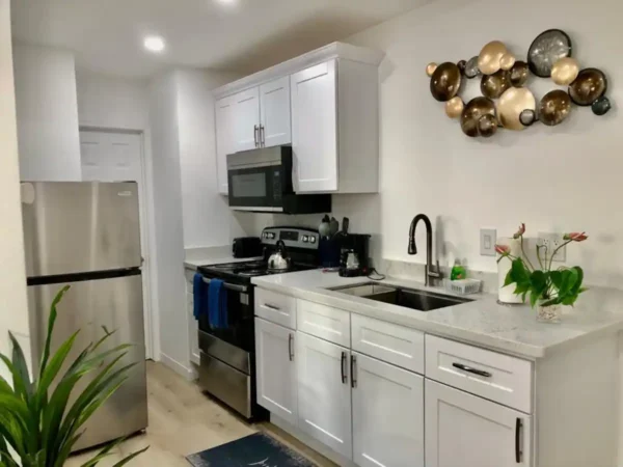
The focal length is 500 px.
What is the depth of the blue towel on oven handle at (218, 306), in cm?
322.5
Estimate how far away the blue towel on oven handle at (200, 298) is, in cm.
347.1
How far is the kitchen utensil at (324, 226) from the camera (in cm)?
320.7
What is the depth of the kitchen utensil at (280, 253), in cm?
339.3
